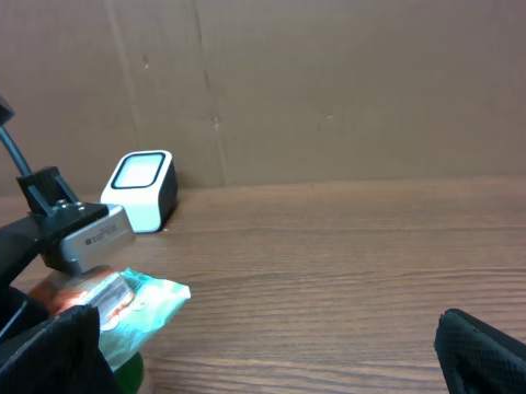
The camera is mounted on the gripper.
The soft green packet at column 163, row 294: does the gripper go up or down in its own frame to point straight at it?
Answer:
down
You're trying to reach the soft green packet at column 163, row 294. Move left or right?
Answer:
left
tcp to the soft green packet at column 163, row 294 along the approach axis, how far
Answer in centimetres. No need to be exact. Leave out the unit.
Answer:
9
